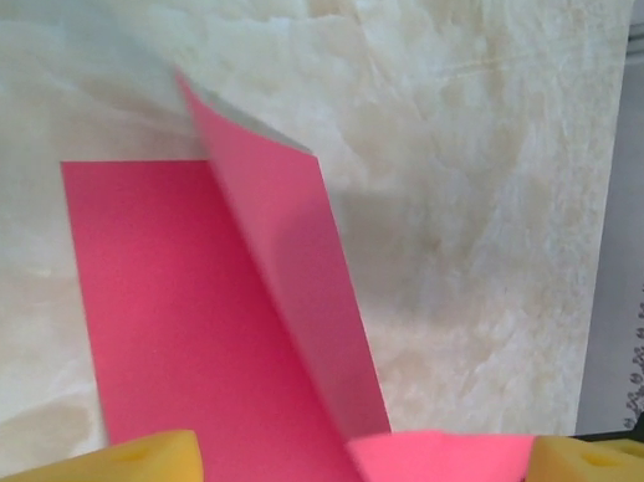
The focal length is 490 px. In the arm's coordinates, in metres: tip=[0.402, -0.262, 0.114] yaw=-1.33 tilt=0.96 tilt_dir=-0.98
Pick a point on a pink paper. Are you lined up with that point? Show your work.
Pink paper: at (193, 352)
Going straight down, the gripper lands at: (118, 357)
Gap right in the picture ~ 0.026 m
Gap up in the picture ~ -0.004 m
Picture right, in the arm's axes = (cos(yaw), sin(yaw)) = (cos(-1.33), sin(-1.33)) = (0.238, -0.971)
Picture up, in the arm's axes = (-sin(yaw), cos(yaw)) = (0.971, 0.238)
Move = gap right * picture right + gap up * picture up = 0.026 * (0.238, -0.971) + (-0.004) * (0.971, 0.238) = (0.002, -0.026) m
New position = tip + move = (0.402, -0.262) + (0.002, -0.026) = (0.404, -0.288) m
Distance to move = sqrt(0.002**2 + (-0.026)**2) = 0.026 m
Lined up (within 0.02 m)? 0.026 >= 0.02, so no
